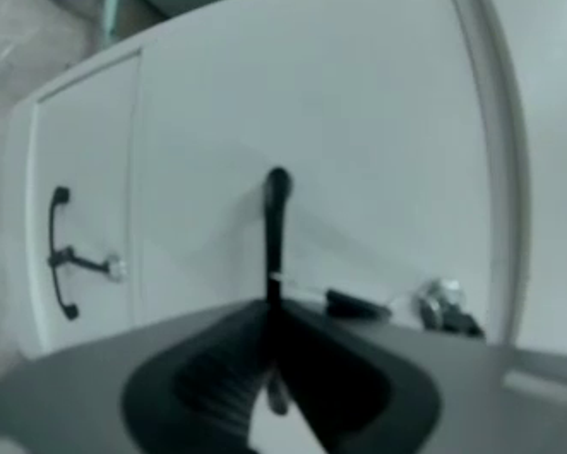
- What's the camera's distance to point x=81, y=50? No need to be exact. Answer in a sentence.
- It's roughly 27 cm from the lens.
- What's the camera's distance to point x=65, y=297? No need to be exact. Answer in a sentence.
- It's roughly 18 cm from the lens.
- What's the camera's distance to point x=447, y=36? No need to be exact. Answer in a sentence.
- It's roughly 8 cm from the lens.
